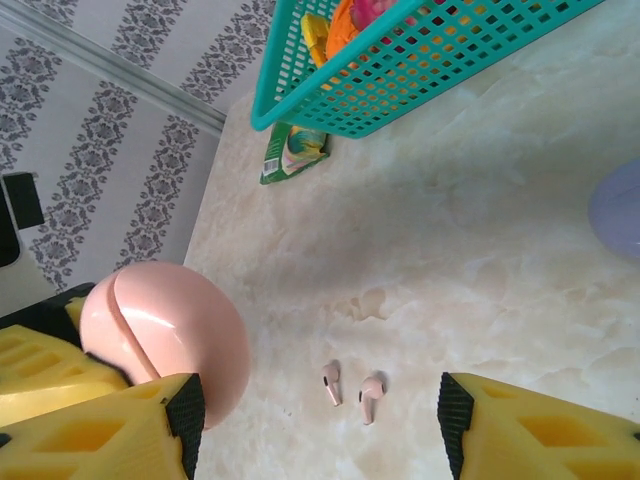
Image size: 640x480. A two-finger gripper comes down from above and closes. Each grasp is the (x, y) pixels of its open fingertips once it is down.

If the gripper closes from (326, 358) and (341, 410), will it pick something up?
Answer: No

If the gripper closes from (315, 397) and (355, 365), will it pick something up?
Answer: Yes

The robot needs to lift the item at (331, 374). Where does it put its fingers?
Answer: [[324, 390], [346, 377]]

